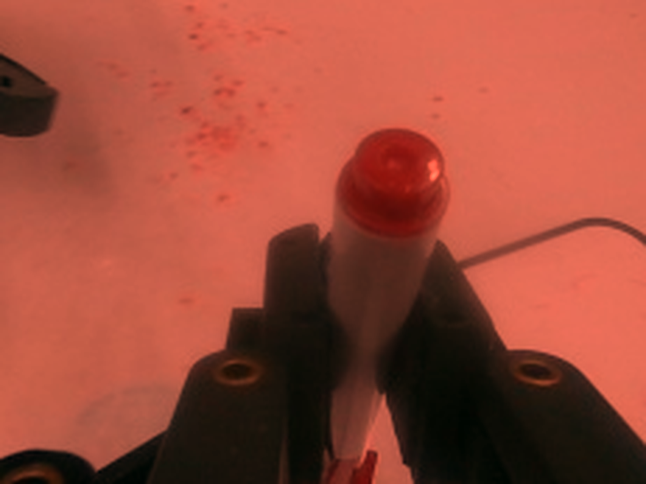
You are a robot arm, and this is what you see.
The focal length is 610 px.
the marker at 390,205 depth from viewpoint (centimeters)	6.9
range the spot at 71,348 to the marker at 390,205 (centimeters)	13.6
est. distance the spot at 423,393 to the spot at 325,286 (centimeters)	2.0
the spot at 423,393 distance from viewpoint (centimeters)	8.1
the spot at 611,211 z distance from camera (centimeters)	23.6
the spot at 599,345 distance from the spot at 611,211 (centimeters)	6.8
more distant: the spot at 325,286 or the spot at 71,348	spot at 71,348
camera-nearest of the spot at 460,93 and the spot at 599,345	spot at 599,345
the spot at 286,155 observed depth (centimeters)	23.5
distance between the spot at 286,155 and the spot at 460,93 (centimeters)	9.0
